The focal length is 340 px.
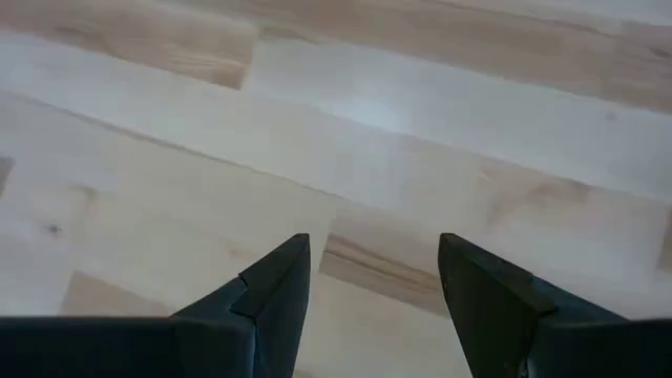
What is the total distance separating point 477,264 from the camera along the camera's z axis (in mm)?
82

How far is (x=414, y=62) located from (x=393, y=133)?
0.043 meters

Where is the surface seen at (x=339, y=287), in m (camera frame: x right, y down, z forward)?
(0.000, 0.052, 0.190)

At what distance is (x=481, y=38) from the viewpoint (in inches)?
7.41

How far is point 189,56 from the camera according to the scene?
218 millimetres

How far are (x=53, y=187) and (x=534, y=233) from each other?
0.976 feet

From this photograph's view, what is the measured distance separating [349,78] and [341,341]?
14.8cm

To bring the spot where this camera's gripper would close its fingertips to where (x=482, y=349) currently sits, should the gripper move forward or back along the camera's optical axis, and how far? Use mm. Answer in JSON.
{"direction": "back", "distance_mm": 29}

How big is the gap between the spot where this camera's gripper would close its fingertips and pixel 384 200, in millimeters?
83

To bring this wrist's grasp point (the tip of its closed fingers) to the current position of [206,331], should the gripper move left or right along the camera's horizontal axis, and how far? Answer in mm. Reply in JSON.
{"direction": "left", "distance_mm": 28}

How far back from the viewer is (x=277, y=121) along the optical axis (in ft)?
0.669

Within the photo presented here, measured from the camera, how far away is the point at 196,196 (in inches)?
8.22

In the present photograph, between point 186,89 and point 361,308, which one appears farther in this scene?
point 186,89

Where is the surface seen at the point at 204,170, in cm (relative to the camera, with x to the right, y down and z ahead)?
(-8.3, -1.4, 20.9)

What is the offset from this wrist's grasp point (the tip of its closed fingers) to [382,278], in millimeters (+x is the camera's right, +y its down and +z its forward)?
(13, 28, 77)

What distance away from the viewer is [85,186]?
0.730 feet

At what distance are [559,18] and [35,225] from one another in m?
0.344

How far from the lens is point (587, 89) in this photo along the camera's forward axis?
17.7 centimetres

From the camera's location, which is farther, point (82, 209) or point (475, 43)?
point (82, 209)

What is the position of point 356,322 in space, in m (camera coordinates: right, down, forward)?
(0.009, 0.071, 0.187)

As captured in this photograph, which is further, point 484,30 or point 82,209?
point 82,209

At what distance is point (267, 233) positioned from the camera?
0.654 feet

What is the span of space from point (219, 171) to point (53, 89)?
0.140 metres

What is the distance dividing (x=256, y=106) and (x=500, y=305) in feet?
0.580

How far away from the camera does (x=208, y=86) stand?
0.214 metres
